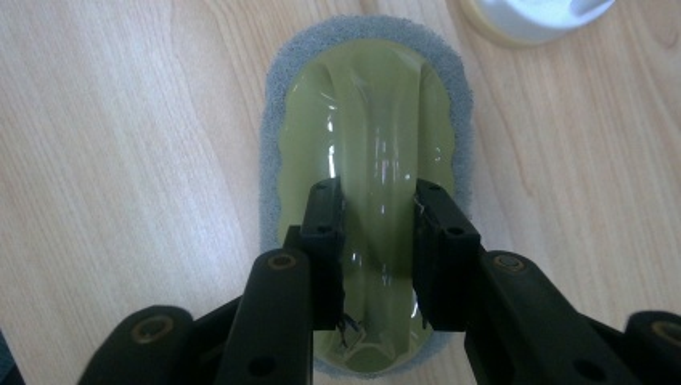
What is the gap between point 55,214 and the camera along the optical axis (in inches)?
6.09

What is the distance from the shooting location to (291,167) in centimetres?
10.5

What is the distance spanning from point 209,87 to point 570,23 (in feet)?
0.515

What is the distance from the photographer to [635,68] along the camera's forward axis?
0.578 feet

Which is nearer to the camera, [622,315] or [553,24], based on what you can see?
[553,24]

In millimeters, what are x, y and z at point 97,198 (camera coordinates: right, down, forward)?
(-109, 3, 156)

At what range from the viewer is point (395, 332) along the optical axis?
9.2 centimetres

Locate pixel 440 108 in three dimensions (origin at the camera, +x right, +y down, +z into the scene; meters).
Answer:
(0.030, -0.025, 0.104)

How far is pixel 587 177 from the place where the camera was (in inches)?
7.05

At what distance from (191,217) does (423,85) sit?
4.67 inches

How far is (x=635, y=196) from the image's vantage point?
0.183 m

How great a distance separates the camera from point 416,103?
0.092 metres

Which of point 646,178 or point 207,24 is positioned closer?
point 207,24

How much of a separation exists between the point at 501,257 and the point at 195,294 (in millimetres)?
141

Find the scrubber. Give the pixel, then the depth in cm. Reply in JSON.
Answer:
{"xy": [365, 121], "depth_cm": 9.0}

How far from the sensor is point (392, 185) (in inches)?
3.59

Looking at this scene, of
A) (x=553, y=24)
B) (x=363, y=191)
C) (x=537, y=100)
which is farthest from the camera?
(x=537, y=100)

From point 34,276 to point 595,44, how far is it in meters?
0.288
